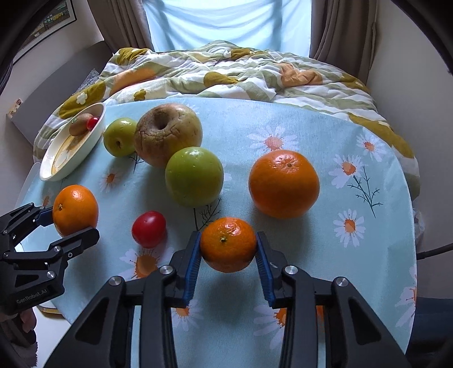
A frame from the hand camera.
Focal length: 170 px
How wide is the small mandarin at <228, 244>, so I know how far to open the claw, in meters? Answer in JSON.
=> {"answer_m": 0.035}
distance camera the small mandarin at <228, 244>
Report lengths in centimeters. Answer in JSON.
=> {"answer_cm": 9.6}
